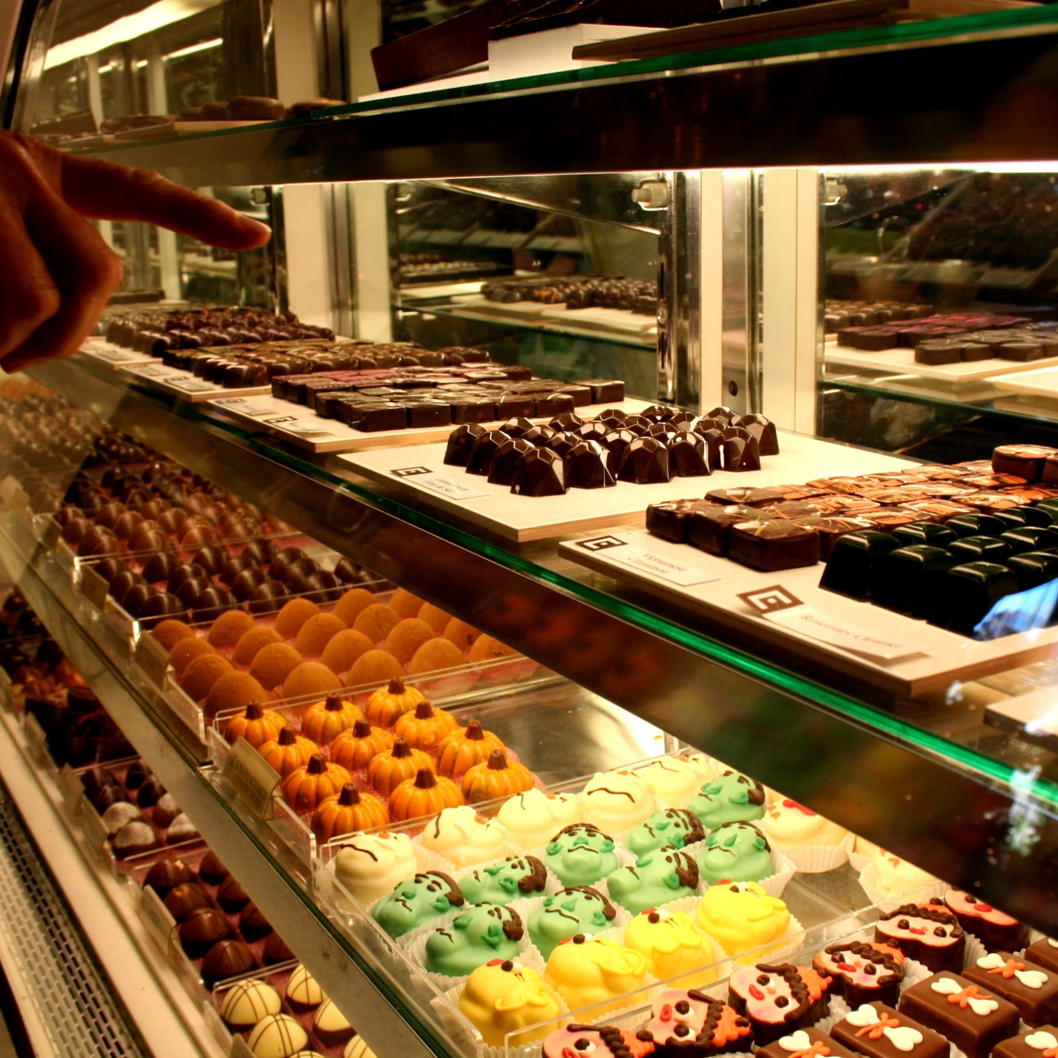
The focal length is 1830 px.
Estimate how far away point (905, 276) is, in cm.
134.4
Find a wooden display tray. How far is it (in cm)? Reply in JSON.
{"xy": [901, 635], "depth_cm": 73.2}
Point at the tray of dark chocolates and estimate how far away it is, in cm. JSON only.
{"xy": [954, 565], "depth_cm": 75.4}
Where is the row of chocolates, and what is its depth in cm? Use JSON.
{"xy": [612, 448], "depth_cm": 104.8}
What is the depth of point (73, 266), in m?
0.745
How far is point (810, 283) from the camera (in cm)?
128.6
